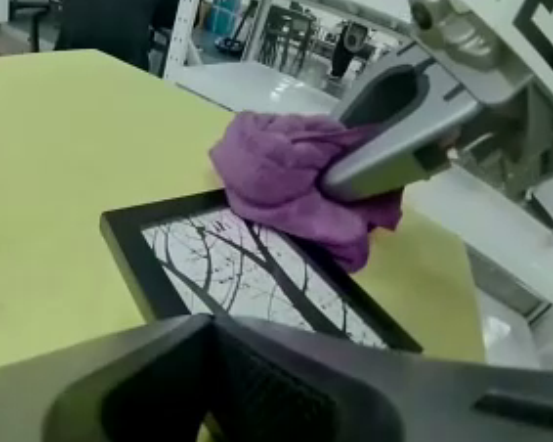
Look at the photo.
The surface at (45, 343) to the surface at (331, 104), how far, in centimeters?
122.9 cm
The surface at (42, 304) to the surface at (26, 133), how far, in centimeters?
15.7 cm
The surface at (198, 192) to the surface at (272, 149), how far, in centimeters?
7.5 cm
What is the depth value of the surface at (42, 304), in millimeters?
101 mm
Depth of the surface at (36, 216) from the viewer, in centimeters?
12.9 cm
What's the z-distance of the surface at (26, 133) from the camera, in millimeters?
170 mm
